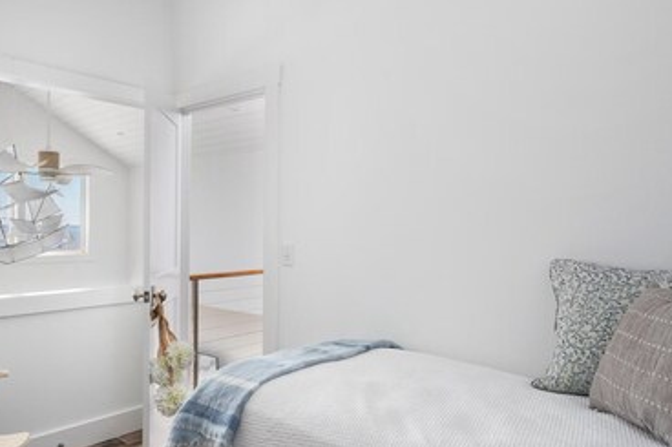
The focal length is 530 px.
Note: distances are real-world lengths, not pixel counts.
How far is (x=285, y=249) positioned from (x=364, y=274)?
0.46 meters

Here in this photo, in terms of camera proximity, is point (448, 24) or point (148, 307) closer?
point (448, 24)

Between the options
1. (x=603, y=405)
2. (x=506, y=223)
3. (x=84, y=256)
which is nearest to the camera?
(x=603, y=405)

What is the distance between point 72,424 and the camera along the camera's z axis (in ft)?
9.47

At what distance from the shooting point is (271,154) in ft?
8.79

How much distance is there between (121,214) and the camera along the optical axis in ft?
14.1

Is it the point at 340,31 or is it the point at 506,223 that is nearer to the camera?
the point at 506,223

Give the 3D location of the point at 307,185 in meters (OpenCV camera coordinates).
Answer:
(-0.16, -0.18, 2.58)

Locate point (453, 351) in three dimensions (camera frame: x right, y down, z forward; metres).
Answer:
(0.43, 0.50, 2.14)

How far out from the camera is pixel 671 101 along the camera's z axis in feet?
5.80

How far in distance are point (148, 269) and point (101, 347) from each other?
73 centimetres

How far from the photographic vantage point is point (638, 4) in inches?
71.8

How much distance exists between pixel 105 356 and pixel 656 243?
2.86 metres

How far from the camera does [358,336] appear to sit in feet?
7.85

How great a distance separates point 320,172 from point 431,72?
26.0 inches

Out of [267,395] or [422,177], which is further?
[422,177]

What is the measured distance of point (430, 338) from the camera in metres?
2.20

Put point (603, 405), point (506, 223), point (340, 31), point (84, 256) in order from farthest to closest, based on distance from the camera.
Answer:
point (84, 256) → point (340, 31) → point (506, 223) → point (603, 405)

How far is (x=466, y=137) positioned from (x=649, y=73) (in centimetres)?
57

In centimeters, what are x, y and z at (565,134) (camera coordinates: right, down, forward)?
(74, -30, 193)

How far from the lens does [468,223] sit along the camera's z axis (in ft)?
6.95

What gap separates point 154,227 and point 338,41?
1398mm

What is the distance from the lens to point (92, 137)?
166 inches
